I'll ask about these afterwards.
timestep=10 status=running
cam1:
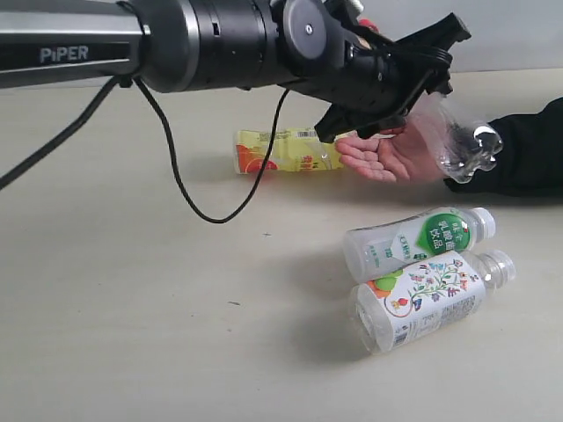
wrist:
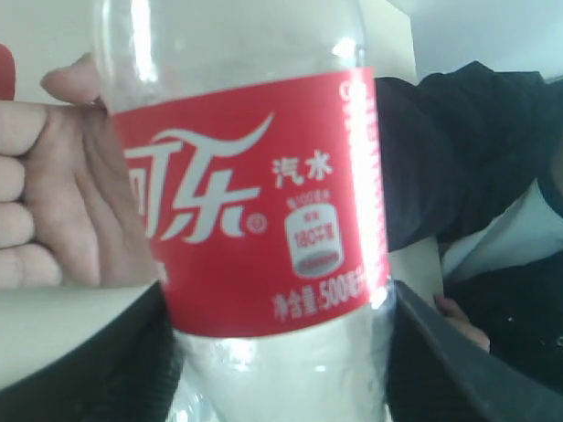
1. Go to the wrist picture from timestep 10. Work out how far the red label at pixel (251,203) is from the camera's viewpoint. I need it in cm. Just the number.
7.9
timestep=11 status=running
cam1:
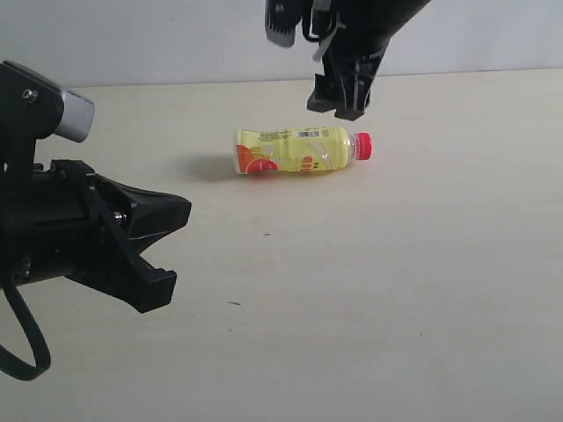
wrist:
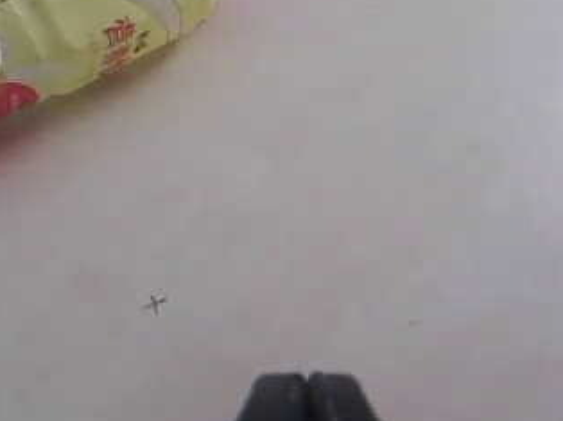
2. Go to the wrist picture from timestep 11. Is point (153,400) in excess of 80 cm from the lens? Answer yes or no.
No.
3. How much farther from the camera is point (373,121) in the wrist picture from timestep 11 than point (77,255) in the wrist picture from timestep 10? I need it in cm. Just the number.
22.7
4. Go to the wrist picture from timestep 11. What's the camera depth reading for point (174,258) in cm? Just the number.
37.2
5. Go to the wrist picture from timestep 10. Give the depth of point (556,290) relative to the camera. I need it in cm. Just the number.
56.3
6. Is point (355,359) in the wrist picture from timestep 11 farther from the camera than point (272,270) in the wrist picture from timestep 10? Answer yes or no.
Yes.
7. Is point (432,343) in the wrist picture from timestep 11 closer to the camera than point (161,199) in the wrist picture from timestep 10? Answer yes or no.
No.
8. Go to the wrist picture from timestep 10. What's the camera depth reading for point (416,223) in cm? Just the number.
38.7
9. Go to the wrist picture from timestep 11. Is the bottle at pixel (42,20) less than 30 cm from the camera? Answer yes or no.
No.
